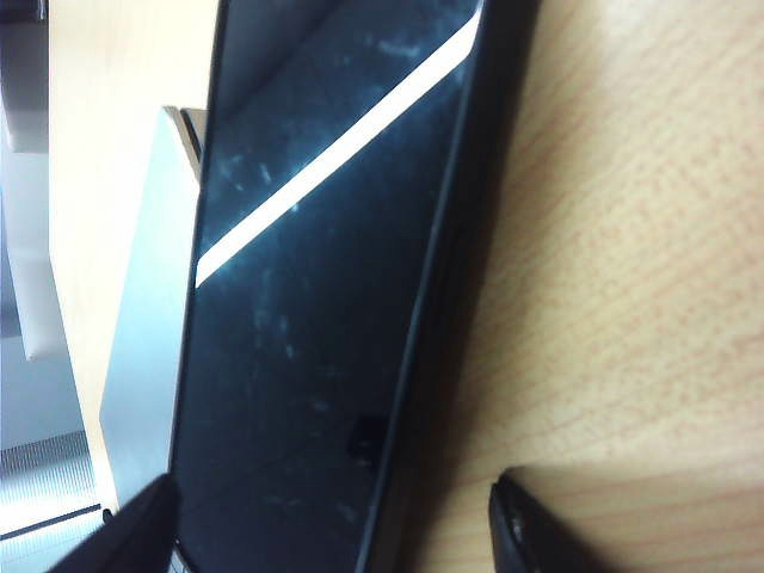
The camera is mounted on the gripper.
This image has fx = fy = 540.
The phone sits 0.068 m from the gripper's fingertips.
